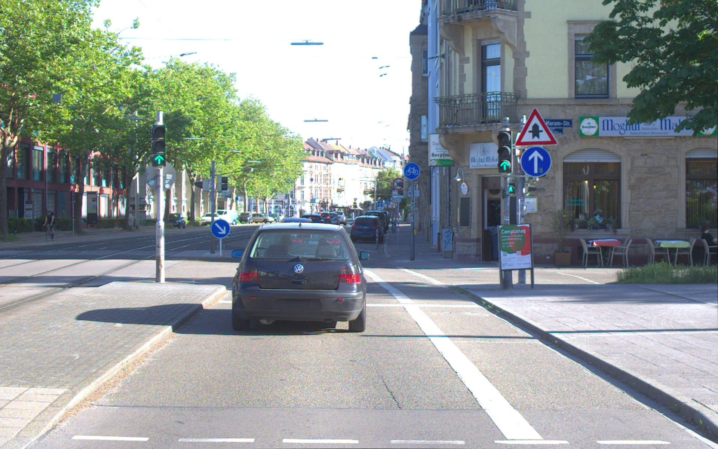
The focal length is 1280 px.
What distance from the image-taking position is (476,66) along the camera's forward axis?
41.6 m

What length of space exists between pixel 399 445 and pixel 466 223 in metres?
36.7

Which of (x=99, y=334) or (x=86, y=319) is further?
(x=86, y=319)

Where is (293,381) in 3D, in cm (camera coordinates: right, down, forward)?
(-58, 148, 1180)

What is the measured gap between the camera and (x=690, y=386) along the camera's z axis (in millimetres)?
11045

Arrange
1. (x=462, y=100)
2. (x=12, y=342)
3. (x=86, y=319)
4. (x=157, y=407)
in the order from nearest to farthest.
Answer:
(x=157, y=407) < (x=12, y=342) < (x=86, y=319) < (x=462, y=100)

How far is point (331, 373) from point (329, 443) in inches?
143

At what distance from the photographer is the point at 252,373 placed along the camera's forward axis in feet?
40.8

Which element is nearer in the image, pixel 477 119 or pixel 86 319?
pixel 86 319

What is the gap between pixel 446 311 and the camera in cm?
2108

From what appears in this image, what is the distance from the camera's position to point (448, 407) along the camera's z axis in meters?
10.4

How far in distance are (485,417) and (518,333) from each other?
724 cm

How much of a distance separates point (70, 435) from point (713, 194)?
4029 cm

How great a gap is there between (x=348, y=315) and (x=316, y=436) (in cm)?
643

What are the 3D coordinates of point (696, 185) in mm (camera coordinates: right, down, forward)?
(10467, -1045, 39504)

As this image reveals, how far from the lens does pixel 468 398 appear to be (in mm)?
10919

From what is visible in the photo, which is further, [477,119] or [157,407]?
[477,119]

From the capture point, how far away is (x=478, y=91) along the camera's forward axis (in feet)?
136

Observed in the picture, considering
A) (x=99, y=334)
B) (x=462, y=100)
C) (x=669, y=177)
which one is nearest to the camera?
(x=99, y=334)

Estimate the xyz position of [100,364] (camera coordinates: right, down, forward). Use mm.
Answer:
(-2413, 1358, 12067)

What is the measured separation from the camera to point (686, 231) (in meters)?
39.5

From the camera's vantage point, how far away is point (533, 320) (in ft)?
60.1

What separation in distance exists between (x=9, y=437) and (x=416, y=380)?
14.6 feet
